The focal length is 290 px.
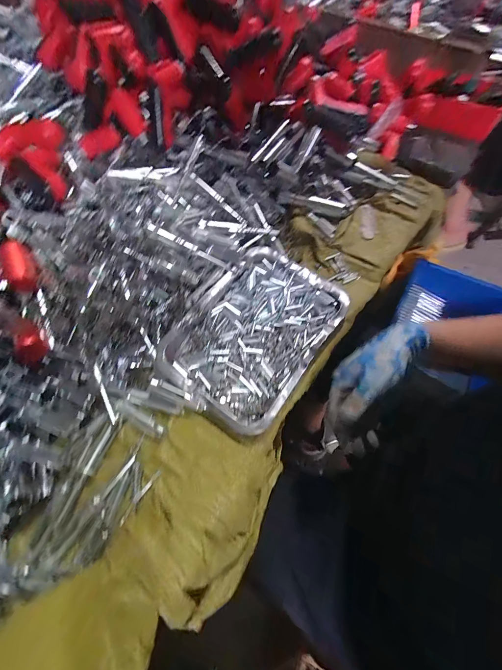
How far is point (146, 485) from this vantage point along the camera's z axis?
1.116 ft

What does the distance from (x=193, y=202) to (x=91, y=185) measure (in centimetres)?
17.0

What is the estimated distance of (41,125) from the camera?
1.601 ft

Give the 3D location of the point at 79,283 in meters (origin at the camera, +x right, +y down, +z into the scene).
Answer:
(-0.239, -0.072, 0.397)

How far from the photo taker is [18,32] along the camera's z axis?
2.074 feet

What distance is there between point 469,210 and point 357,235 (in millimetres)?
1517

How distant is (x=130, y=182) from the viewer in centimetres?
47.1

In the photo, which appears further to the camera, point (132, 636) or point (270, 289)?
point (270, 289)

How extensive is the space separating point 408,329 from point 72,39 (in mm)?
830

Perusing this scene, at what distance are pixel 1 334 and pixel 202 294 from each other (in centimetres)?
25.1

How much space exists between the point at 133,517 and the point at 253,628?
28.45 inches

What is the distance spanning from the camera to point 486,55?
2.434 ft

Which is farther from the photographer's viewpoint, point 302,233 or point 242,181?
point 242,181

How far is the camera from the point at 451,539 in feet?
1.30

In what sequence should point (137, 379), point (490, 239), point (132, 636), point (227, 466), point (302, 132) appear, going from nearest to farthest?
point (132, 636) < point (227, 466) < point (137, 379) < point (302, 132) < point (490, 239)

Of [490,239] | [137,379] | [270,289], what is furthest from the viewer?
[490,239]

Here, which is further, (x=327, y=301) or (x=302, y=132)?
(x=302, y=132)

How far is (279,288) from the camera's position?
443mm

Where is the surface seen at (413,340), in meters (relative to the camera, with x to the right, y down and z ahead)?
(0.188, 0.007, 0.332)

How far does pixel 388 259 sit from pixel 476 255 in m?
1.22

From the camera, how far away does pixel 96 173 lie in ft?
1.74

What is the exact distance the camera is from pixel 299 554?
41.1 cm

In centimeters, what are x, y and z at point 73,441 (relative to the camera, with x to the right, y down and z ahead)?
(-22.3, 13.3, 35.9)
